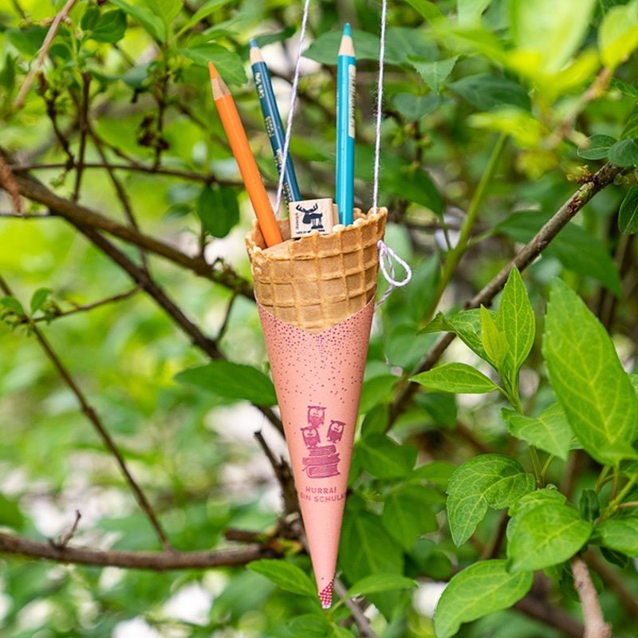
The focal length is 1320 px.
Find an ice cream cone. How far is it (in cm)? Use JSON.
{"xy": [320, 362], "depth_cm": 50.6}
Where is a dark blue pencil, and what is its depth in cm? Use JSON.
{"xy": [273, 123], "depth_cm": 53.5}
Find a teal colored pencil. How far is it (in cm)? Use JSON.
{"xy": [345, 127], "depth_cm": 51.6}
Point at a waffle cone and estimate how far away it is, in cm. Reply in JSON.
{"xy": [317, 272], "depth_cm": 49.5}
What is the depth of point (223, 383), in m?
0.595
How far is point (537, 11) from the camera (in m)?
0.383
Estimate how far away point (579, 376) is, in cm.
43.4
